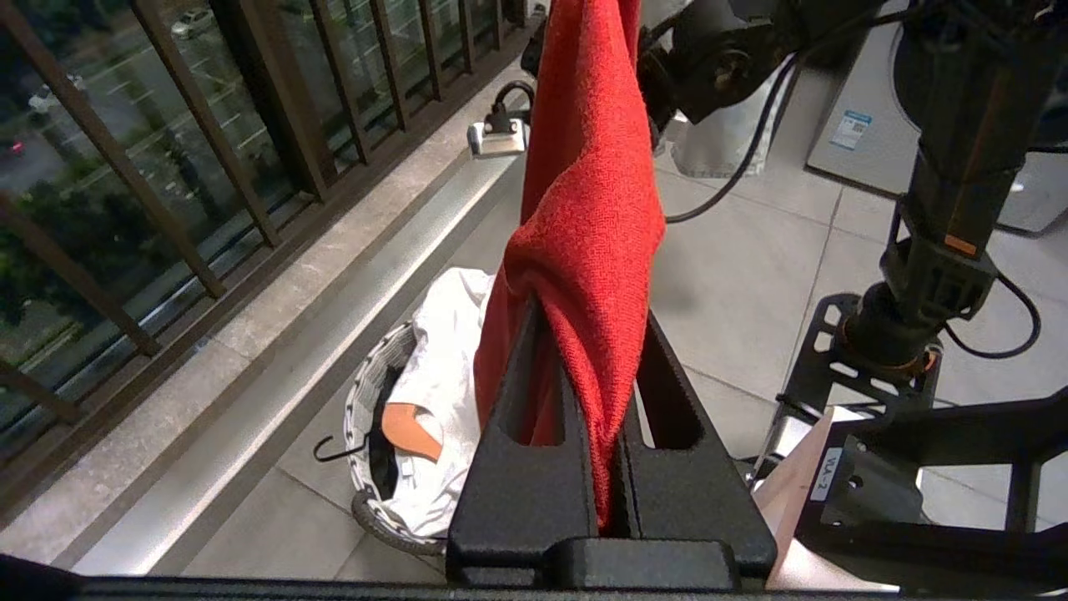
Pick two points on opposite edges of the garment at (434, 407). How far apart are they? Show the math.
True span ≈ 39.9 cm
Edges: (424, 536), (445, 271)
Span in the image = sqrt((445 - 424)^2 + (536 - 271)^2) = 266 px
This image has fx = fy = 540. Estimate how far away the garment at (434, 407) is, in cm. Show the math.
Distance from the camera = focal length * true span / span in the image = 540 * 39.9 / 266 = 81.0 cm
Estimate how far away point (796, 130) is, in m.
1.734
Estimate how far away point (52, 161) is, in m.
0.672
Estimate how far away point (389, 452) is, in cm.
79.3
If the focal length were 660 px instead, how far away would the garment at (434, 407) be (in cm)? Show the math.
Distance from the camera = focal length * true span / span in the image = 660 * 39.9 / 266 = 99.0 cm
